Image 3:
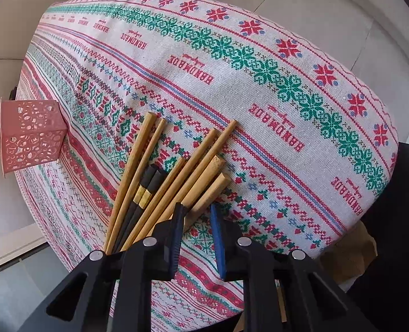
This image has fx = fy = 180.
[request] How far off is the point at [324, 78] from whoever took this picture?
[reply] 0.080 meters
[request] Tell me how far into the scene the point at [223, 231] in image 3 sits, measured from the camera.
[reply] 0.087 meters
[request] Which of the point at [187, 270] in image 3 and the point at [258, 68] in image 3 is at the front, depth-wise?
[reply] the point at [258, 68] in image 3
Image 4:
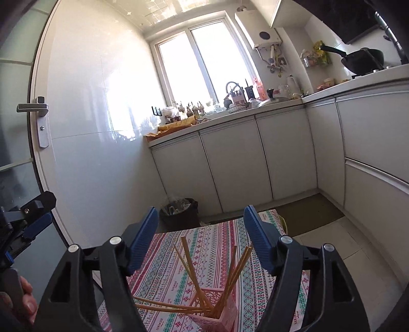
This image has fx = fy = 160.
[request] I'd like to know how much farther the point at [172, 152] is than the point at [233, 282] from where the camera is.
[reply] 0.935 meters
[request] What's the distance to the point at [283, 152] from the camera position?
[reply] 0.997 meters
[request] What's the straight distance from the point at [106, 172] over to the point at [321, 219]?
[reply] 1.293 meters
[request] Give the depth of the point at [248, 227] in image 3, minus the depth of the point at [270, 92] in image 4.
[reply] -0.918 meters
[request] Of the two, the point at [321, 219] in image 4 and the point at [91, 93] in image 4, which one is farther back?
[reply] the point at [321, 219] in image 4
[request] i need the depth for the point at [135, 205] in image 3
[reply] 0.145 meters
